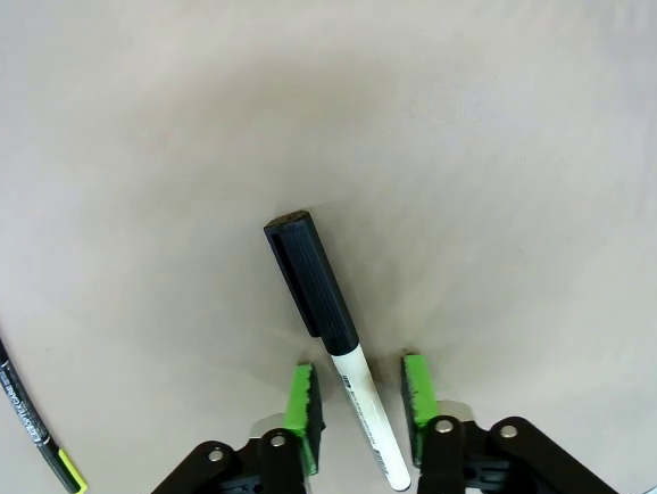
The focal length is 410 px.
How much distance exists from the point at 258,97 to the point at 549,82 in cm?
9.6

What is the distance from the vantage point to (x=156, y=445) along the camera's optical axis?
17.1 cm

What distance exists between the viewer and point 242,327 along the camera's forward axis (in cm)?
14.8

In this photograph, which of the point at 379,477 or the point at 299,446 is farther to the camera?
the point at 379,477

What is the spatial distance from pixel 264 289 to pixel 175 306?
3.6 cm

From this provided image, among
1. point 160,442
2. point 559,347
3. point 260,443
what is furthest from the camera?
point 160,442

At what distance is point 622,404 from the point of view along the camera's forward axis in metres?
0.161

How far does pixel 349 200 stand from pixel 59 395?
169 millimetres

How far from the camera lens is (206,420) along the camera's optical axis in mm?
164

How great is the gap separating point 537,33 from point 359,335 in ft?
0.405

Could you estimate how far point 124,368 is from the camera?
0.156 m

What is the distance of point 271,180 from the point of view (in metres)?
0.130

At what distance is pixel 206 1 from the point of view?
4.37 inches

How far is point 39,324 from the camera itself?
15.2cm

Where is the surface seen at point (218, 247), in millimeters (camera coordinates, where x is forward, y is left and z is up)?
(138, 38, 0)

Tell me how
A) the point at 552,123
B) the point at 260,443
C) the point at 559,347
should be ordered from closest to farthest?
the point at 260,443 < the point at 552,123 < the point at 559,347

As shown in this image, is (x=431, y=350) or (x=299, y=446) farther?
(x=431, y=350)

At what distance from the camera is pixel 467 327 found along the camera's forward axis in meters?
0.146

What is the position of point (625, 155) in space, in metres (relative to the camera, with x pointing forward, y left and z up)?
(0.122, -0.111, 0.035)

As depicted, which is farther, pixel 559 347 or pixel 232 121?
pixel 559 347

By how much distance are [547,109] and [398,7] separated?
0.194ft

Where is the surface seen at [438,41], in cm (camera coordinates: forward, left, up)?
(11.4, -3.4, 6.4)

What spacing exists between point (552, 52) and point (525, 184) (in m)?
0.047
